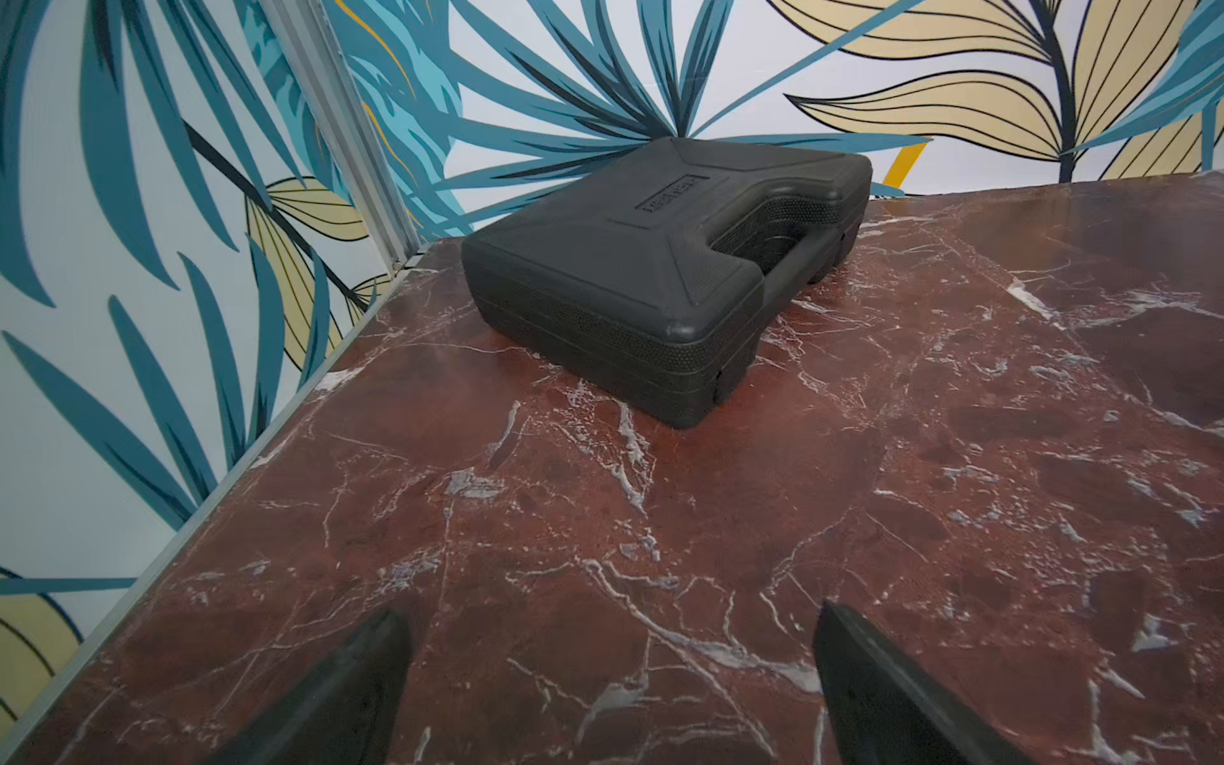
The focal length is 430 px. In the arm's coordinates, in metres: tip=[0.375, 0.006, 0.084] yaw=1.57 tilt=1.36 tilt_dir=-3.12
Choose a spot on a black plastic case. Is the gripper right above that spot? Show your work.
Black plastic case: pixel (661, 278)
Where the gripper would land: (630, 728)
Gap right in the picture ≈ 0.025 m
Gap up in the picture ≈ 0.153 m
Picture right, in the arm's axes = (cos(yaw), sin(yaw)) = (cos(1.57), sin(1.57)) = (0.001, 1.000)
Picture up, in the arm's axes = (-sin(yaw), cos(yaw)) = (-1.000, 0.001)
Move = gap right × picture right + gap up × picture up = 0.025 × (0.001, 1.000) + 0.153 × (-1.000, 0.001) = (-0.153, 0.025) m
Target = tip + move = (0.375, 0.006) + (-0.153, 0.025) = (0.222, 0.031) m
Distance to move = √((-0.153)² + 0.025²) = 0.155 m
Lined up (within 0.02 m)? 0.155 ≥ 0.02, so no
